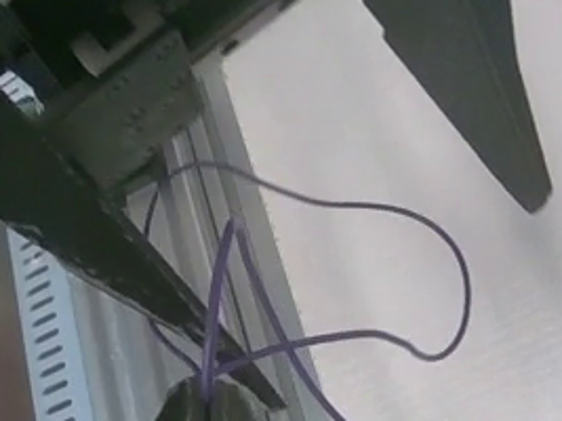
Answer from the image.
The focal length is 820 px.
Of the two, pixel (x=236, y=304) and pixel (x=504, y=72), the one nearest the camera is pixel (x=504, y=72).
Pixel (x=344, y=43) lies at roughly 18 inches from the camera.
Pixel (x=158, y=268) and pixel (x=400, y=272) differ in depth, and the closer of them is pixel (x=158, y=268).
The camera depth at pixel (x=289, y=150) is 18 inches.
Measured from the camera, pixel (x=230, y=203) is 18 inches away.
Pixel (x=236, y=304) and pixel (x=289, y=150) are 3 inches apart.
The straight-line distance between pixel (x=504, y=72) and pixel (x=230, y=203) is 10 inches.
